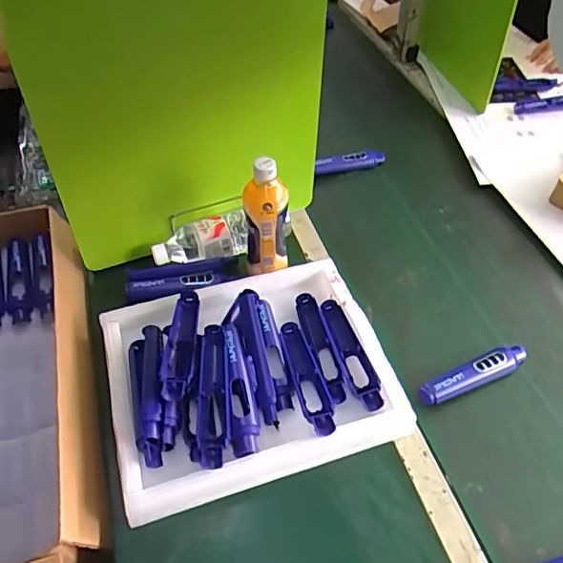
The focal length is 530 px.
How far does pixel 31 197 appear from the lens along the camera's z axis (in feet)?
3.215

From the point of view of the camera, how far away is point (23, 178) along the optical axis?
1.013 m

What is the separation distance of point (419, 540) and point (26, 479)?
477 millimetres

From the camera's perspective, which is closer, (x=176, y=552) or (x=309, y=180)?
(x=176, y=552)

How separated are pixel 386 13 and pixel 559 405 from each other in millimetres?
1193

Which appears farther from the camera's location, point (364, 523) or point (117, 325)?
point (117, 325)

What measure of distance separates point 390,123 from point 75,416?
86.3cm

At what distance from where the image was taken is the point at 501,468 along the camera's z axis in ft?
2.146

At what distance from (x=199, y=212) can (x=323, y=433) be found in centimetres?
41.8

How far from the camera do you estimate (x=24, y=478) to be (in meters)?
0.663

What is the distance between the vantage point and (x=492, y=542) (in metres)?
0.602

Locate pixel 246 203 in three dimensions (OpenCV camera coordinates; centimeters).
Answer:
(-4.8, -10.6, 73.2)

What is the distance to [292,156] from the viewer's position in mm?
831

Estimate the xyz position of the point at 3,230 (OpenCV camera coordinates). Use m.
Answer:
(-0.468, -0.086, 0.900)

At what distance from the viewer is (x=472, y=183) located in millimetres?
1006

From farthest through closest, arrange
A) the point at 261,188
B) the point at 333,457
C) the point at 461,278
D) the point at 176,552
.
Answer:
the point at 461,278
the point at 261,188
the point at 333,457
the point at 176,552

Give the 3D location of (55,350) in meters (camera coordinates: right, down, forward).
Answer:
(-0.327, 0.100, 0.774)

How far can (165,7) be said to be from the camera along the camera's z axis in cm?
49.2

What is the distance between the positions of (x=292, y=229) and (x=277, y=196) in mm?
185

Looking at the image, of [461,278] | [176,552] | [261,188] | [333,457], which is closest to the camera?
[176,552]

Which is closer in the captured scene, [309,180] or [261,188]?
[261,188]

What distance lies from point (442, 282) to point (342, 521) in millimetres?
418

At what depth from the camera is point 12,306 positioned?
2.760 ft
